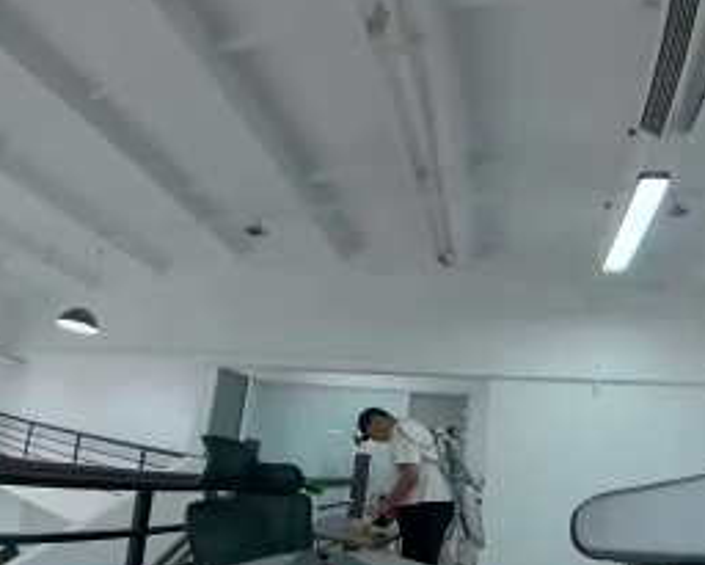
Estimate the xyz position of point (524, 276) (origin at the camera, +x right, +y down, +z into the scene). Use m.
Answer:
(1.859, -0.091, 4.379)

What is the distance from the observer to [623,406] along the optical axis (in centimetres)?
352.1

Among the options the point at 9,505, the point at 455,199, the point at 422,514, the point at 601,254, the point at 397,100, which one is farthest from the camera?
the point at 9,505

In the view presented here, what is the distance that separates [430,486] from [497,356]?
2.02m

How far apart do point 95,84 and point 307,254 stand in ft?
9.70

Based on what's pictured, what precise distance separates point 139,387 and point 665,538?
6.09 meters

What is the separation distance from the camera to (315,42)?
103.95 inches

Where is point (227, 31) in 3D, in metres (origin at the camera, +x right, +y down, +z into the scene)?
(-0.808, -1.720, 2.586)

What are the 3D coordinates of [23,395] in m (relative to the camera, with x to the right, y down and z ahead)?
(-5.521, 1.735, 5.565)

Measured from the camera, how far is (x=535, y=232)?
410.7 centimetres

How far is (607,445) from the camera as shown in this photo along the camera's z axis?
341.6cm

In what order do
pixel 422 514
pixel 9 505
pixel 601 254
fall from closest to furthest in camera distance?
pixel 422 514, pixel 601 254, pixel 9 505

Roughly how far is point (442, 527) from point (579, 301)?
285.3 cm

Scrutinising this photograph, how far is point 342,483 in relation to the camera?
3412 mm

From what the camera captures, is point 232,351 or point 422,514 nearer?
point 422,514

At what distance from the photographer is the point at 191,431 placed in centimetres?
469.8

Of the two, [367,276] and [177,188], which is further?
[367,276]

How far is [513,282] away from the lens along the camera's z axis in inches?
172.56

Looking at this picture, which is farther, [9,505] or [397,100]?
[9,505]

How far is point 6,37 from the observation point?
2296mm

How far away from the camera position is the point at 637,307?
3863 millimetres

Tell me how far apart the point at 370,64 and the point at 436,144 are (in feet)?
2.36

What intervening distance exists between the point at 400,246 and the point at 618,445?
3.11 metres
